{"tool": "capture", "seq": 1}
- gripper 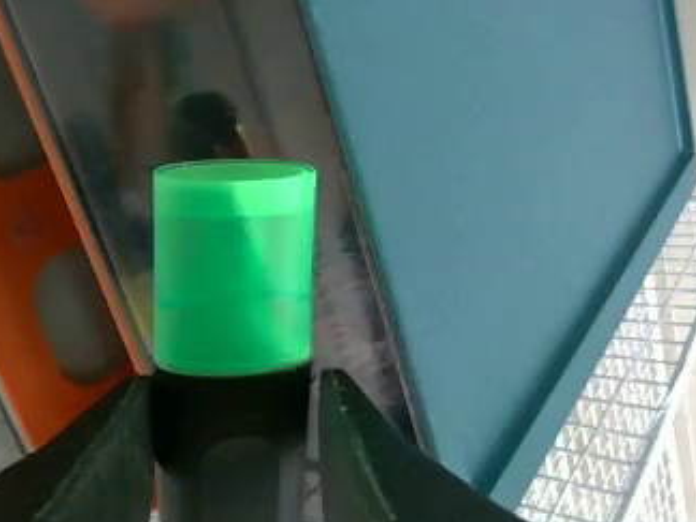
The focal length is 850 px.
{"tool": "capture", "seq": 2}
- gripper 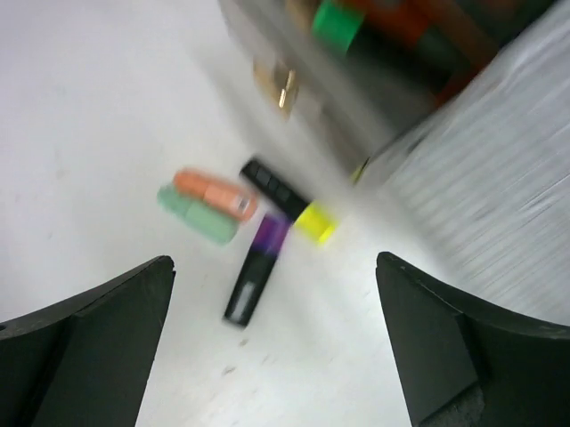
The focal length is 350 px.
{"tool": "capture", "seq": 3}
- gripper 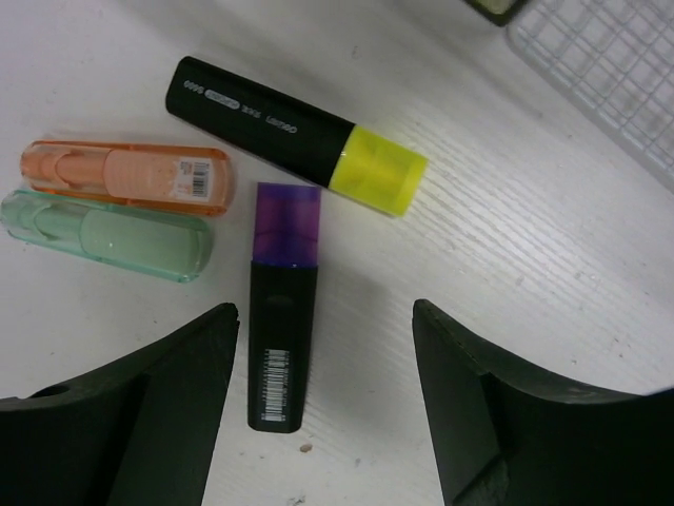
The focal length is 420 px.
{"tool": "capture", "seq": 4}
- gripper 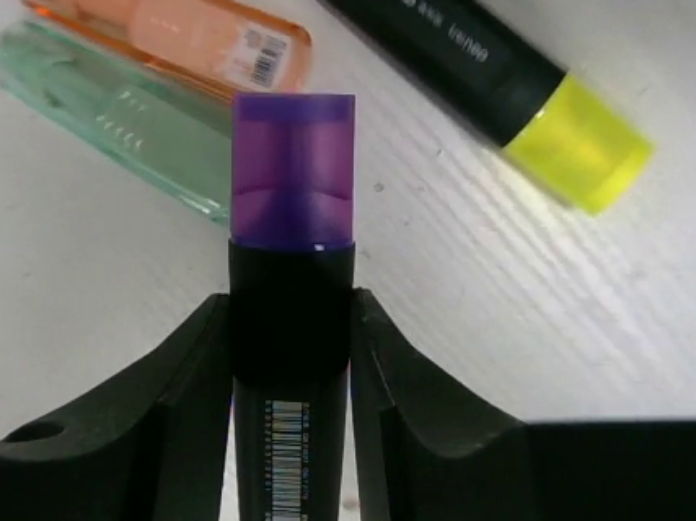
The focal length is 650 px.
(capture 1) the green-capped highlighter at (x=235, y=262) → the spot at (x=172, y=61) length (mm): 53
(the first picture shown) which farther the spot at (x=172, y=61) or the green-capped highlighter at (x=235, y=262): spot at (x=172, y=61)
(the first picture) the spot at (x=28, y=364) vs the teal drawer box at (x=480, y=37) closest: teal drawer box at (x=480, y=37)
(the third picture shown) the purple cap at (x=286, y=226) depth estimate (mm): 163
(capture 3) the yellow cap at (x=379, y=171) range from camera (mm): 157
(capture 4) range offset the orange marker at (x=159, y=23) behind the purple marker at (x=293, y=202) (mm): 40
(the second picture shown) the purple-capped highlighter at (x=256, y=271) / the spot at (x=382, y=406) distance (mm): 160
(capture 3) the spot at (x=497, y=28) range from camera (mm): 167
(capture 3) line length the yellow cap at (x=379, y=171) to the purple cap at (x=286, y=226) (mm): 41
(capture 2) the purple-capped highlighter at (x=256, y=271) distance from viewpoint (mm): 314
